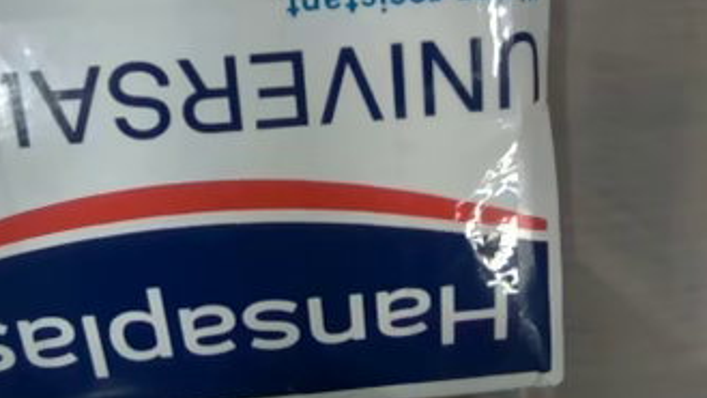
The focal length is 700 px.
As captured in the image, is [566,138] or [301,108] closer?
[301,108]

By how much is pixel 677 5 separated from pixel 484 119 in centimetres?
6.3

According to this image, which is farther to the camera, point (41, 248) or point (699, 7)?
point (699, 7)

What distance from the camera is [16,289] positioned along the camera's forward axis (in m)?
0.075

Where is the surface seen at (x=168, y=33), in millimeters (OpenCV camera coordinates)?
(-19, -17, 70)

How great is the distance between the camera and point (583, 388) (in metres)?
0.129

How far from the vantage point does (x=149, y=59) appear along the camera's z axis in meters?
0.070

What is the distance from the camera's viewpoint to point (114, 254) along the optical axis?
7.5 cm

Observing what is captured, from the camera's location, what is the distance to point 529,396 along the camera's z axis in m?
0.129

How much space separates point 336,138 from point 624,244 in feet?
0.237

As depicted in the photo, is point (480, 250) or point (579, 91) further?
point (579, 91)

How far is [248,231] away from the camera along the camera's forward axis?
0.243 ft

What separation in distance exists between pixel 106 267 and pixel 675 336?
101 millimetres

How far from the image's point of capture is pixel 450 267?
7.5 cm

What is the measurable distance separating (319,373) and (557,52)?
0.225ft

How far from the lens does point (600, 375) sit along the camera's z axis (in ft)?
0.422

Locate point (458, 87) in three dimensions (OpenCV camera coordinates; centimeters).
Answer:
(1.1, -1.2, 7.1)
